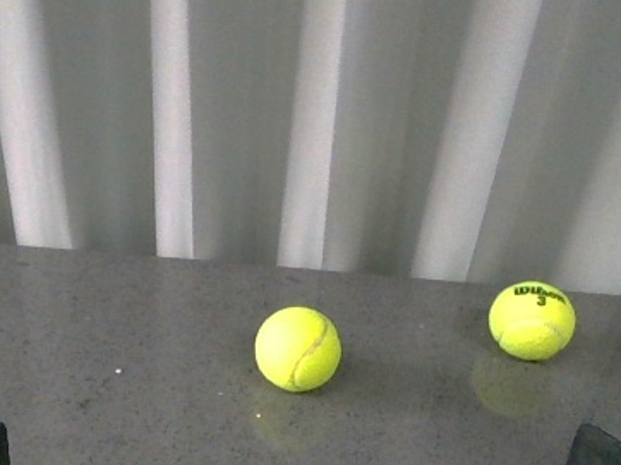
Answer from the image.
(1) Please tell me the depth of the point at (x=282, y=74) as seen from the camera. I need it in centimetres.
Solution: 65.4cm
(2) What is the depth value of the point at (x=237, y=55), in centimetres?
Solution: 64.4cm
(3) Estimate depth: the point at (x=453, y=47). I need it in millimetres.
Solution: 653mm
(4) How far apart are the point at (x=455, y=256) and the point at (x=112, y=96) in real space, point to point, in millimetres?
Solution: 382mm
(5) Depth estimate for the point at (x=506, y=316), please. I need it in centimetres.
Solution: 61.4cm
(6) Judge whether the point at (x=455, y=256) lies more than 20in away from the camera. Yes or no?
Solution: Yes
